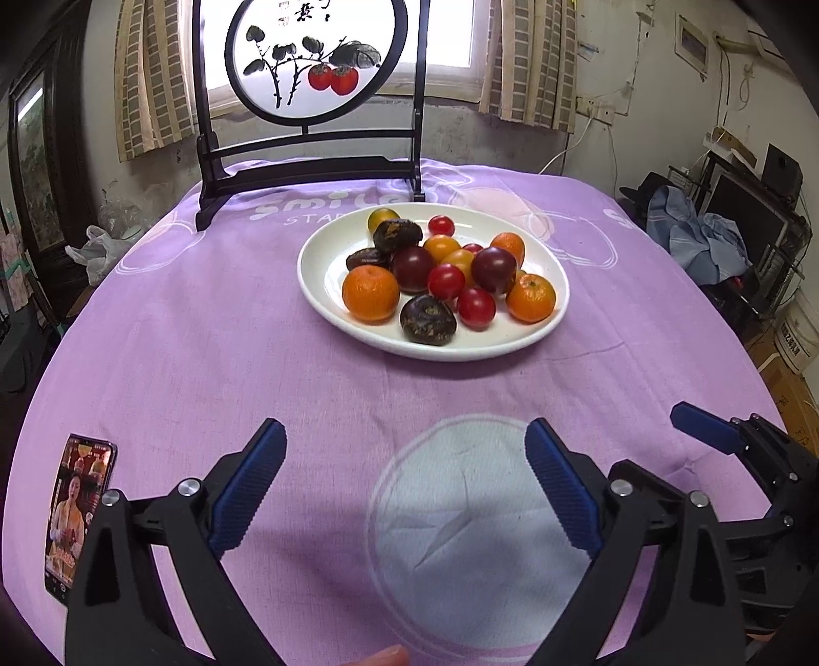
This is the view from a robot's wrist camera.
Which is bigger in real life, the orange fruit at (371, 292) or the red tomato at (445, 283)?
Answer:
orange fruit
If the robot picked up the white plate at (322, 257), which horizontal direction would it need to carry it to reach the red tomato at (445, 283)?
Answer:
right
